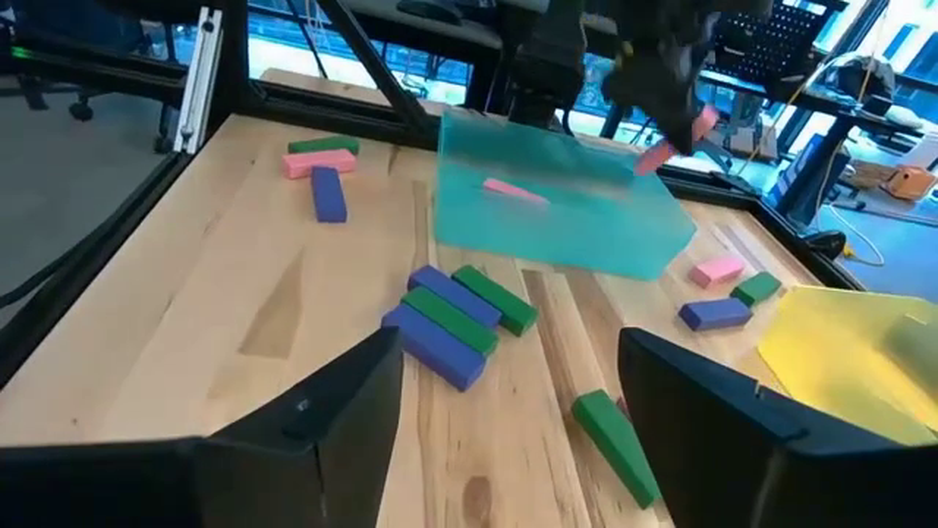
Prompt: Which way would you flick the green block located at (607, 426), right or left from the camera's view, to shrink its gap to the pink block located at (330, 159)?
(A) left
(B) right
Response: (A) left

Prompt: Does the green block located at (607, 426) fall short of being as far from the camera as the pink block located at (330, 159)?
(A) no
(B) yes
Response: (B) yes

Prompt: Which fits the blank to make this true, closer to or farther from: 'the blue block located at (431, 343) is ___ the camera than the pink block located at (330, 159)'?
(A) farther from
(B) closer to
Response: (B) closer to

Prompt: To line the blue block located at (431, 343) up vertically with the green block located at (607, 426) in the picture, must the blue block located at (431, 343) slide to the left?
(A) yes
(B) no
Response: (B) no

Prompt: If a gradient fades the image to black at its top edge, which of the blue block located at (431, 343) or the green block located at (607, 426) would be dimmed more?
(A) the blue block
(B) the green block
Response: (A) the blue block

